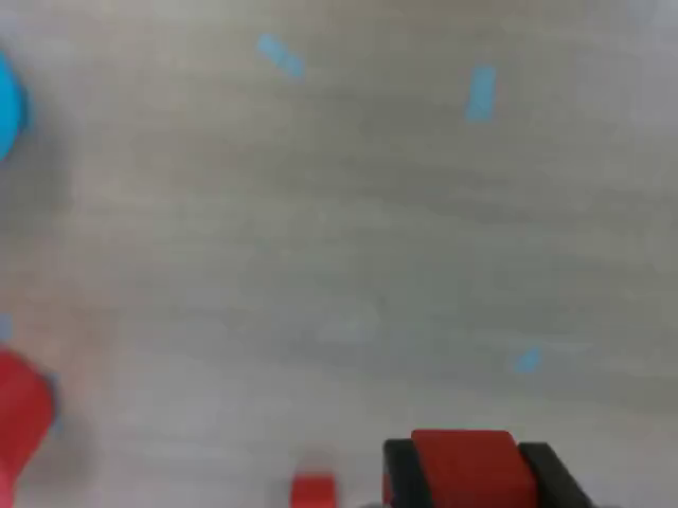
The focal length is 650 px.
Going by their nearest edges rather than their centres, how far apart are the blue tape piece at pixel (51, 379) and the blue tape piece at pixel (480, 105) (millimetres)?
265
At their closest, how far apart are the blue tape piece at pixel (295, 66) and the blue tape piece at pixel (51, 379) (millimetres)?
217
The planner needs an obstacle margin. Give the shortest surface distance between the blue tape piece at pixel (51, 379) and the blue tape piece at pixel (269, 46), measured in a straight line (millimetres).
217
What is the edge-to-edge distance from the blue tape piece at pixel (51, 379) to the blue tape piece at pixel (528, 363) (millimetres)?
256
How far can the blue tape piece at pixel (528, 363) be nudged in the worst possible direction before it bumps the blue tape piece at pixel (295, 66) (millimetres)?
188
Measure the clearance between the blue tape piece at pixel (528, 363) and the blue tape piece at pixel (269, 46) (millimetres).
198
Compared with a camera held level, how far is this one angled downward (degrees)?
66
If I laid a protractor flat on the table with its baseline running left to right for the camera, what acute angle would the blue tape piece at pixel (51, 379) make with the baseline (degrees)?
87
